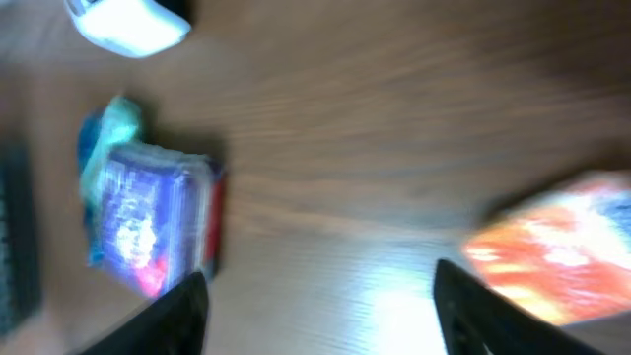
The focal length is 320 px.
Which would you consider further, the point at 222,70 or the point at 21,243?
the point at 21,243

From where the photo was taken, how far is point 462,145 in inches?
7.65

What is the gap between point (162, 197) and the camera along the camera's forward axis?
0.27 m

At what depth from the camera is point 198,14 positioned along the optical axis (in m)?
0.31

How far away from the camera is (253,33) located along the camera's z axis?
0.892 ft

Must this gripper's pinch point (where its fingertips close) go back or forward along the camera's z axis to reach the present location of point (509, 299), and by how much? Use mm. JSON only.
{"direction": "forward", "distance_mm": 68}

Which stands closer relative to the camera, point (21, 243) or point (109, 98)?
point (109, 98)

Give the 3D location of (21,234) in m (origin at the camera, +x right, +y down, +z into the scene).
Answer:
(-0.502, 0.100, 0.545)

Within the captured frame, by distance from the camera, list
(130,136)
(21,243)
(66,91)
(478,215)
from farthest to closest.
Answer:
(21,243) > (66,91) > (130,136) > (478,215)

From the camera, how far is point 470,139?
0.629ft

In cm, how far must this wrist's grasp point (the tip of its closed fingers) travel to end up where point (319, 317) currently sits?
18.3

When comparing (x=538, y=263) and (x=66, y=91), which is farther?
(x=66, y=91)

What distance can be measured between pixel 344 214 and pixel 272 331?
136mm

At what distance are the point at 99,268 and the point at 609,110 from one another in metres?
0.56

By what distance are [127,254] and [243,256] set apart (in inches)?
4.31

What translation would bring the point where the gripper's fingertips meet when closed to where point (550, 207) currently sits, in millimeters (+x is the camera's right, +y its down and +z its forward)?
(114, -20, 56)

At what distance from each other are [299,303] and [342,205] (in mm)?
96

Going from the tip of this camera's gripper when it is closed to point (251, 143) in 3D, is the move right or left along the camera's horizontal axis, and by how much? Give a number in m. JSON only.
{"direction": "left", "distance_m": 0.053}

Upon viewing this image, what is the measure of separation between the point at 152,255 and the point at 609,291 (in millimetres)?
307

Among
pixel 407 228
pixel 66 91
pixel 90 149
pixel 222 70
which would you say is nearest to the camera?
pixel 407 228

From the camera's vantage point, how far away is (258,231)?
0.29 meters

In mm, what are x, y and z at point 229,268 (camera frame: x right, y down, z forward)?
(-81, 90, 311)

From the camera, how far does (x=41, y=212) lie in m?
0.54

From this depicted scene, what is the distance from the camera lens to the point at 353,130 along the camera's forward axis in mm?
231

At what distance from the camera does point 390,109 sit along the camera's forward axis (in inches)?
8.49

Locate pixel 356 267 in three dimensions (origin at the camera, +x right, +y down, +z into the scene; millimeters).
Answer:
(33, 68, 239)

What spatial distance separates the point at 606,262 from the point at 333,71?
0.619 ft
